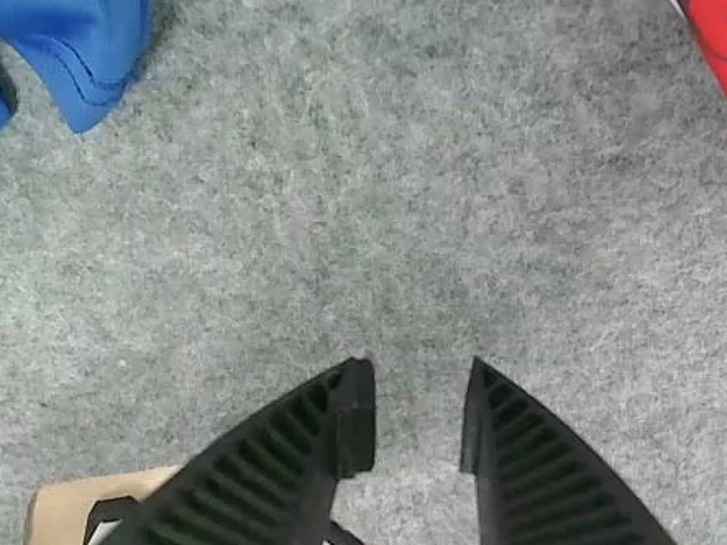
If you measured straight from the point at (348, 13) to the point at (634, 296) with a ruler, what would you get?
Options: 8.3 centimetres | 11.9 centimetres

11.9 centimetres

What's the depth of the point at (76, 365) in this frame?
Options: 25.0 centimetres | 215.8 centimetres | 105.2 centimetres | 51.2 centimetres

25.0 centimetres

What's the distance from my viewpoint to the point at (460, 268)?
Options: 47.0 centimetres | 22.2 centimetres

22.2 centimetres

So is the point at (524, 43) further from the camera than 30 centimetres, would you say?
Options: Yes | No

No

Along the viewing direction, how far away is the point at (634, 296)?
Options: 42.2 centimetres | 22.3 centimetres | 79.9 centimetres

22.3 centimetres

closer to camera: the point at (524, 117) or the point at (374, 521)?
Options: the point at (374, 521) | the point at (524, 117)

the point at (524, 117)

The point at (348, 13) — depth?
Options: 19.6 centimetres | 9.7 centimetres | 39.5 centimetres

19.6 centimetres

